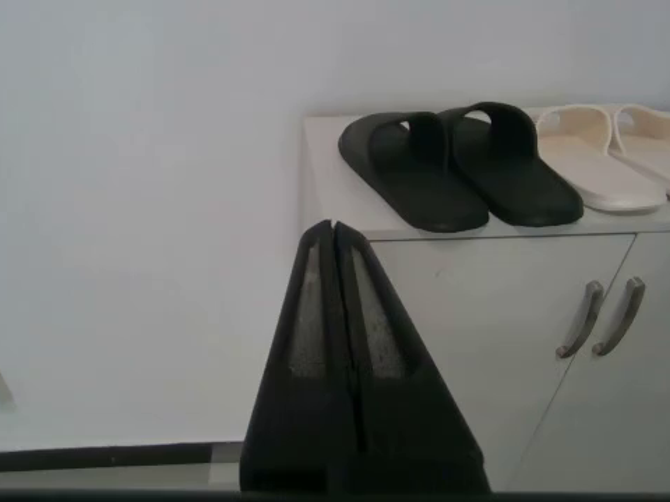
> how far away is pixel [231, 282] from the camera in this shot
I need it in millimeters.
around 669 mm
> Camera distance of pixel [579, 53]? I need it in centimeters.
around 58.1 cm
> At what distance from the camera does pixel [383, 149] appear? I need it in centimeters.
around 40.0 cm
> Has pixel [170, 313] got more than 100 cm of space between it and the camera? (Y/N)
N
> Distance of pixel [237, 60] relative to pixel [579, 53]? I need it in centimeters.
around 41.8 cm
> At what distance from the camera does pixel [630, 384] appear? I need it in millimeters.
around 492 mm
